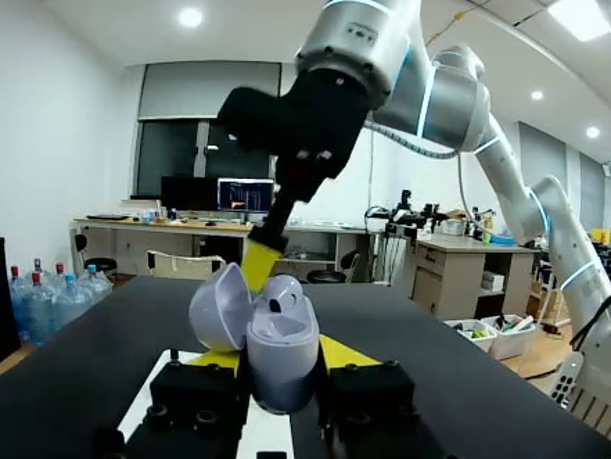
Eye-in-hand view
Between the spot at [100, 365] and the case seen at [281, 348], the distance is 1.1 ft.
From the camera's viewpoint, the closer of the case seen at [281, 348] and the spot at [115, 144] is the case seen at [281, 348].
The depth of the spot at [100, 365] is 0.9 ft.
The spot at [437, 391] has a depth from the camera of 1.0 ft.
